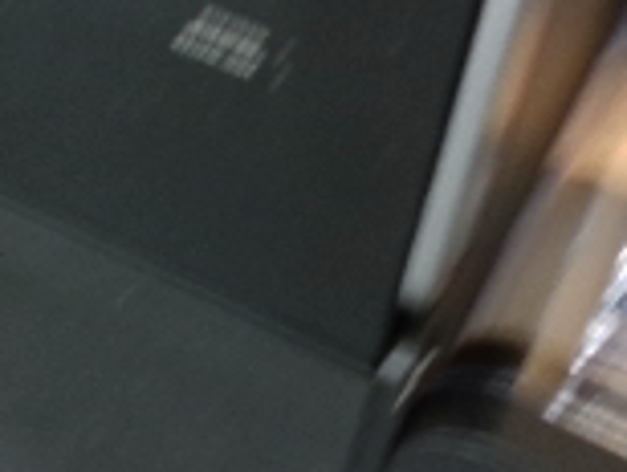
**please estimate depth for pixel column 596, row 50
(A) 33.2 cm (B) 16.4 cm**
A

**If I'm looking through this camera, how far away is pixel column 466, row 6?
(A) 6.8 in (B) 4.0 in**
A

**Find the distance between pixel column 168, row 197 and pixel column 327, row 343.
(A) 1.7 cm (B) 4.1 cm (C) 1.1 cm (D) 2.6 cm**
B

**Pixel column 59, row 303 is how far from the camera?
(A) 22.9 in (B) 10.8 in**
B

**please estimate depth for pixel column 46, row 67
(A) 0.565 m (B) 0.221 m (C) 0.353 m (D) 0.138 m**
B

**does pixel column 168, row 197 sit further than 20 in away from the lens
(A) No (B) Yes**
A

